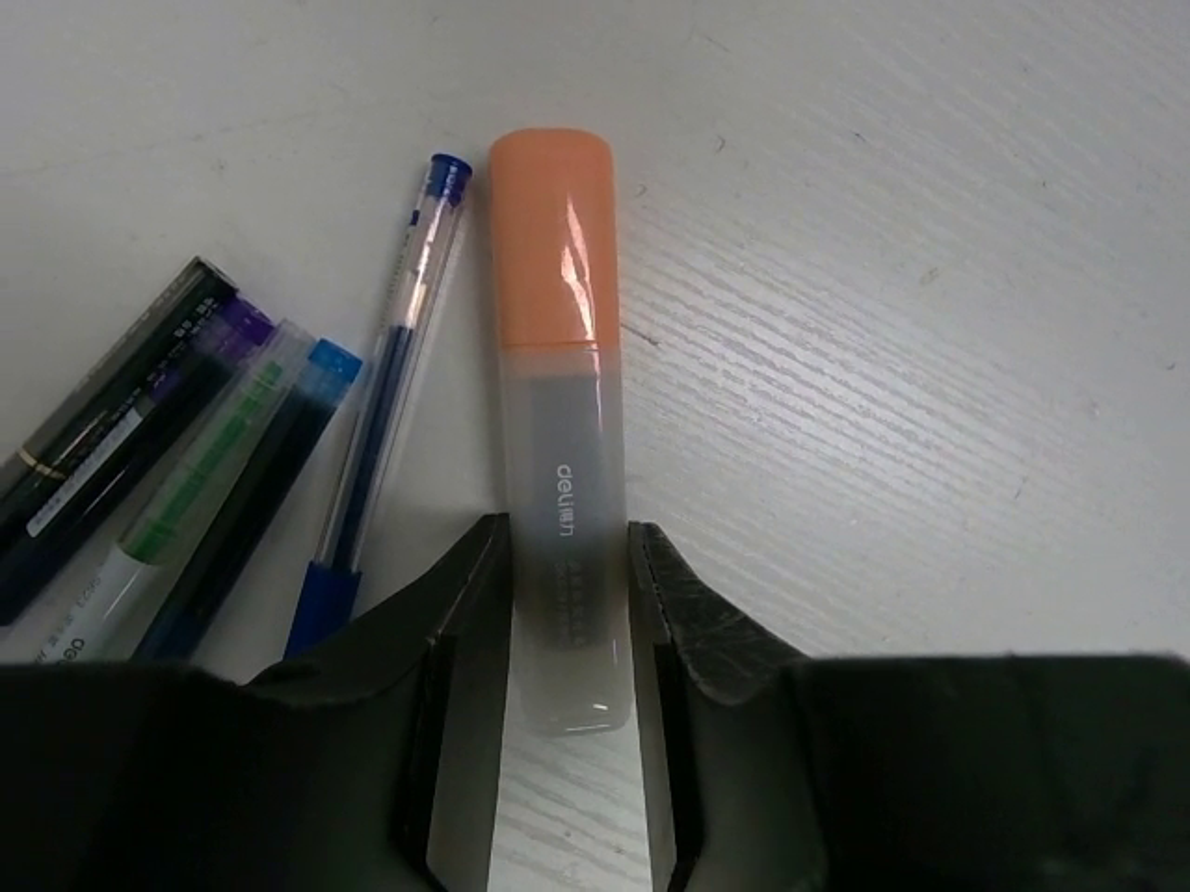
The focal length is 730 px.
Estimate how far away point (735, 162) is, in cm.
15.3
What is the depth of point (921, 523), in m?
0.16
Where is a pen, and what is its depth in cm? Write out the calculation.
Position in the image: (179, 511)
Edge pixels: (158, 487), (208, 523)
Size in pixels = sqrt((208 - 158)^2 + (523 - 487)^2) = 62 px
Physical size ≈ 1.1 cm
Depth = focal length * physical size / size in pixels = 730 * 1.1 / 62 = 13.0 cm
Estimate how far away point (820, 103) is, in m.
0.15
